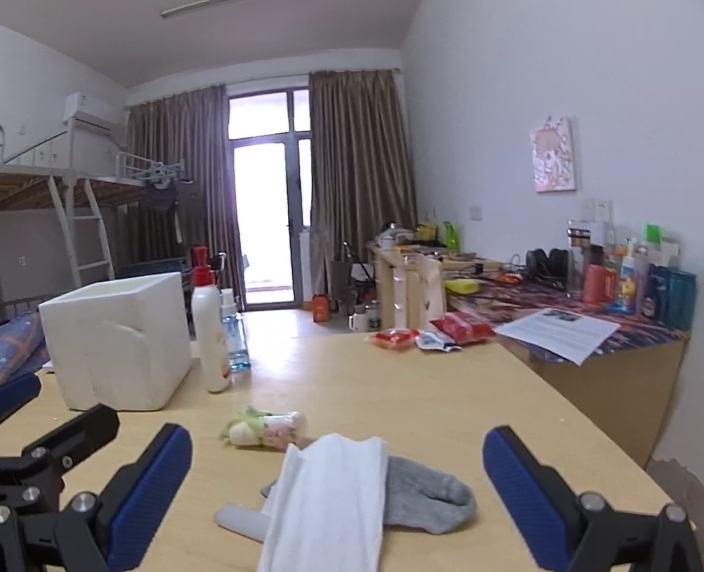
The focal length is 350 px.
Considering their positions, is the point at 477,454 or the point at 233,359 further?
the point at 233,359

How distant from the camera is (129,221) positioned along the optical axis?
3.544 meters

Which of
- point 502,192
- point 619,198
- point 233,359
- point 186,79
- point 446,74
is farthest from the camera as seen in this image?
point 186,79

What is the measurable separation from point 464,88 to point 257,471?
7.916 feet

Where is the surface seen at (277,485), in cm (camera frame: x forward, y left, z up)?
(22.9, 5.5, -14.9)

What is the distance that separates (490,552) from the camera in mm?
177

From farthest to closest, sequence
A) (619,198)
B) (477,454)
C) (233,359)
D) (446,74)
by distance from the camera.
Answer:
(446,74), (619,198), (233,359), (477,454)

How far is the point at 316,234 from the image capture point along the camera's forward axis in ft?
12.159

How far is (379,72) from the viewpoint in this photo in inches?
136.94

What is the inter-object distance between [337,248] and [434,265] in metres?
2.742

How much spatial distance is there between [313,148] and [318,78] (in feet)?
2.864

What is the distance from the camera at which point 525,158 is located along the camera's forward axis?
4.696ft

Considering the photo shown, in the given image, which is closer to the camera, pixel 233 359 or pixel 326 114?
pixel 233 359

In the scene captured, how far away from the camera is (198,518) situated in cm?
21.5

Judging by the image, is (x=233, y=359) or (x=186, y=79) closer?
(x=233, y=359)

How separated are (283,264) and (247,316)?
2.397ft

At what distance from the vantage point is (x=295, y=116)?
3.670m

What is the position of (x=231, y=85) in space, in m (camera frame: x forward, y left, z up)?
(3.481, 1.368, 2.412)

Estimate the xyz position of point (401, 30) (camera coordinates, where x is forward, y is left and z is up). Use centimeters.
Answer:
(302.2, -55.3, 278.0)

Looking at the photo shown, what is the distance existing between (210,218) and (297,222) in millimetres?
976

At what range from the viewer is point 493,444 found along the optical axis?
0.309 feet

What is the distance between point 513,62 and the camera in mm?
1329

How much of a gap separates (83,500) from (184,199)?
369.3 cm
